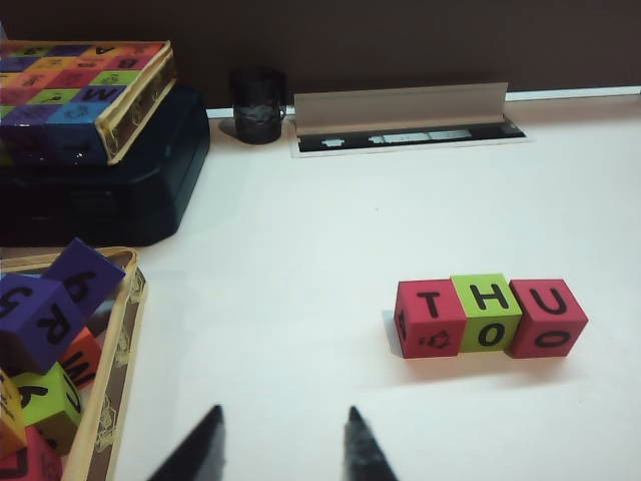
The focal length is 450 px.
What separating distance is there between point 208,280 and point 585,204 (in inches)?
19.26

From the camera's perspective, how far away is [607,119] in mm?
797

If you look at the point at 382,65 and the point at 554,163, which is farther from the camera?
the point at 382,65

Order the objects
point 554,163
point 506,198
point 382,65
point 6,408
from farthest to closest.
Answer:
point 382,65 > point 554,163 > point 506,198 > point 6,408

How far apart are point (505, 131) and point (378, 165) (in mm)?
245

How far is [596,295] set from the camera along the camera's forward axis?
477 millimetres

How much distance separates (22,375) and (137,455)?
4.17 inches

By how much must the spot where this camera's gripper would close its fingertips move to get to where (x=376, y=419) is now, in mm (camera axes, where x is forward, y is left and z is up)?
(277, -48, -107)

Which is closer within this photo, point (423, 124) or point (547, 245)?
point (547, 245)

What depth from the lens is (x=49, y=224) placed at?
20.30 inches

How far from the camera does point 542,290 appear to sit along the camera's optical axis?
0.413 m

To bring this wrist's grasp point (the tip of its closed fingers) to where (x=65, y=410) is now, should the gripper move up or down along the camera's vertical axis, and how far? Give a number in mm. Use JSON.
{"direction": "down", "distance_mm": 82}

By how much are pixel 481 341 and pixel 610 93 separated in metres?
0.733

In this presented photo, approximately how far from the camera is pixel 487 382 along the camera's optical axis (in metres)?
0.398

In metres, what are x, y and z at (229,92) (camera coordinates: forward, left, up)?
(0.771, 0.168, 0.252)

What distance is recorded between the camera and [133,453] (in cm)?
35.2

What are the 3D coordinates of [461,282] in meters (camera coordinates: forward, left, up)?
(0.424, -0.123, -0.038)

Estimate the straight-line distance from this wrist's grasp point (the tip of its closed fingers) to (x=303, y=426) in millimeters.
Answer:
295

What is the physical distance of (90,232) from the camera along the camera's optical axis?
0.523 meters

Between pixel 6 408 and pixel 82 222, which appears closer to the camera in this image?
pixel 6 408

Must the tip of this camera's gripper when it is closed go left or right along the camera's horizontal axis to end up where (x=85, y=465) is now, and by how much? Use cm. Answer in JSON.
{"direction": "left", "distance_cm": 15.0}

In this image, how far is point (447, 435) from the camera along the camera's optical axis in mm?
361

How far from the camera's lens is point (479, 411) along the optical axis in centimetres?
37.6

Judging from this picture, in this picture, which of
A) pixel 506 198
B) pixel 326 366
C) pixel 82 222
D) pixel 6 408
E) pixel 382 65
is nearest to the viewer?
pixel 6 408

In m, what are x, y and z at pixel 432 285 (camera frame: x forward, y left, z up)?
(0.420, -0.095, -0.040)

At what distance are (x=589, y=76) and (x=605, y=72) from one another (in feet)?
0.097

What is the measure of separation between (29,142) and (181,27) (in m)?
0.318
